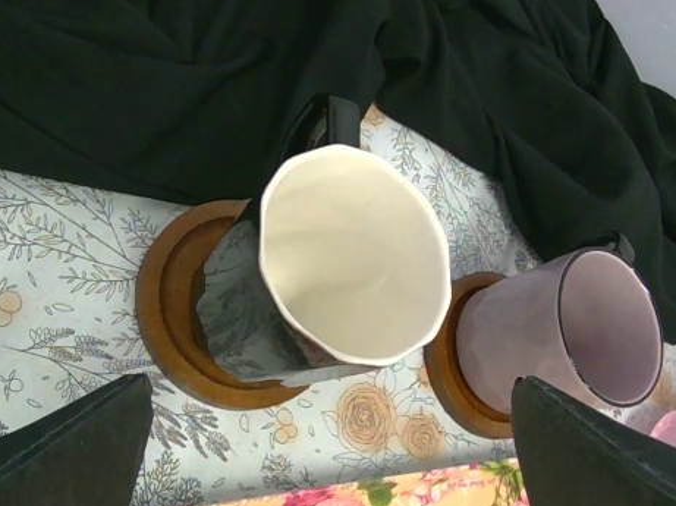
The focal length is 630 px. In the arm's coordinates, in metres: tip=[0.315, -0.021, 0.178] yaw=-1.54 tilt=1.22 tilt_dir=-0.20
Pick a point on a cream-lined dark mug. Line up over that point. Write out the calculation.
Cream-lined dark mug: pixel (323, 302)
Where the gripper would land: (144, 440)
Error right in the image ≈ 0.072 m
Error up in the image ≈ 0.067 m
Image right, in the arm's axes = (cos(yaw), sin(yaw)) = (cos(-1.54), sin(-1.54)) = (0.031, -1.000)
Image up, in the arm's axes = (-sin(yaw), cos(yaw)) = (1.000, 0.031)
Move = error right * image right + error up * image up = 0.072 * (0.031, -1.000) + 0.067 * (1.000, 0.031) = (0.069, -0.070) m
Target = tip + move = (0.315, -0.021) + (0.069, -0.070) = (0.384, -0.091) m
Length of the move = sqrt(0.069^2 + (-0.070)^2) = 0.098 m
Lined up already (within 0.02 m)? 0.098 >= 0.02, so no
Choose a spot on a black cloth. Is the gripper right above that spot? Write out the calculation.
Black cloth: pixel (107, 69)
Where the gripper would land: (144, 440)
Error right in the image ≈ -0.039 m
Error up in the image ≈ 0.165 m
Image right, in the arm's axes = (cos(yaw), sin(yaw)) = (cos(-1.54), sin(-1.54)) = (0.031, -1.000)
Image up, in the arm's axes = (-sin(yaw), cos(yaw)) = (1.000, 0.031)
Move = error right * image right + error up * image up = -0.039 * (0.031, -1.000) + 0.165 * (1.000, 0.031) = (0.164, 0.044) m
Target = tip + move = (0.315, -0.021) + (0.164, 0.044) = (0.479, 0.023) m
Length of the move = sqrt(0.164^2 + 0.044^2) = 0.170 m
Lined up (within 0.02 m)? 0.170 >= 0.02, so no
